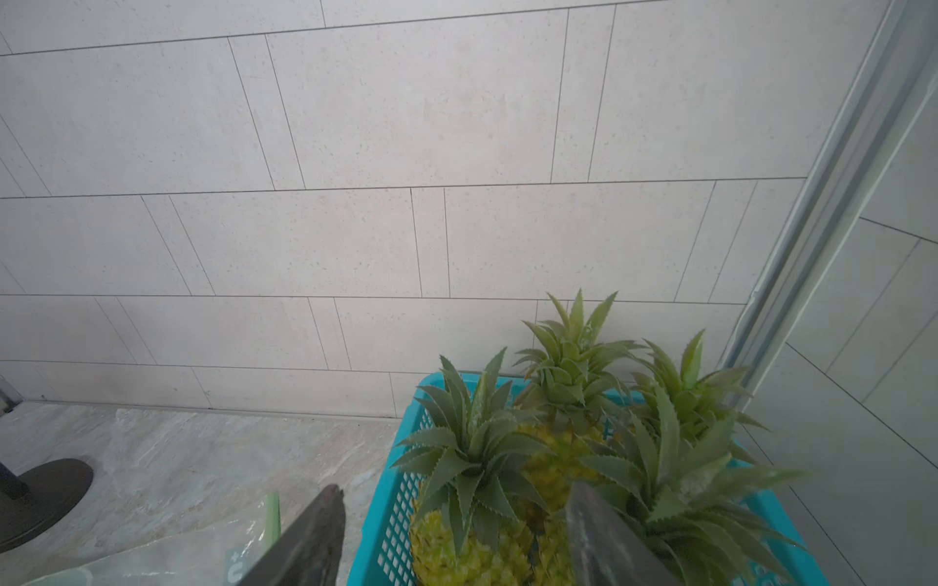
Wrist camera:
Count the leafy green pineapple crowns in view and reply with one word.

Four

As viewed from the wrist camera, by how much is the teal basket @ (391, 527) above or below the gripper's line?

22.2 centimeters down.

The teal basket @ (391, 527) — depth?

31.1 centimeters.

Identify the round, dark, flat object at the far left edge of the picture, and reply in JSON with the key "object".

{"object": "round dark base of a stand or post"}

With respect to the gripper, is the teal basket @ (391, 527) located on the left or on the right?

Left.

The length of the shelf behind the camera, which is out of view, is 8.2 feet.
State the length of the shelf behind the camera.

The shelf behind the camera is 8.2 feet long.

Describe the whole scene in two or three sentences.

A teal plastic basket holding several yellow pineapples with spiky green crowns sits in front of a pale tiled wall. The dark gripper fingers reach in from the bottom edge, and some clear plastic lies at the lower left. A round dark base stands on the grey floor at the far left.

